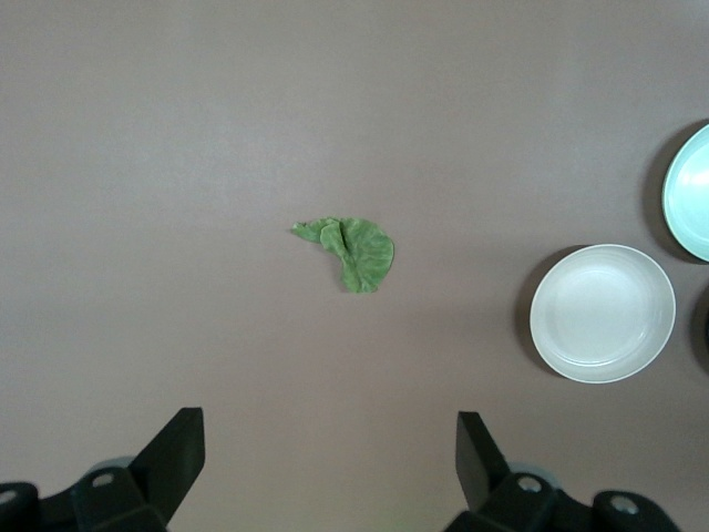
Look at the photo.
The surface at (254, 264) sits 0.619 meters from the camera.
The Euclidean distance from the surface at (558, 276) to the surface at (639, 251) measures 0.119 meters.
The photo places the surface at (84, 191) at a depth of 0.611 meters.
From the surface at (604, 371) to the surface at (689, 487) it is 0.238 meters.
The camera sees the surface at (245, 29) at a depth of 0.571 meters.
In camera coordinates, the surface at (689, 487) has a depth of 0.647 meters.
From the surface at (254, 264) to the surface at (245, 29) it is 0.318 meters.
Seen from the camera, the surface at (604, 371) lies at a depth of 0.612 meters.
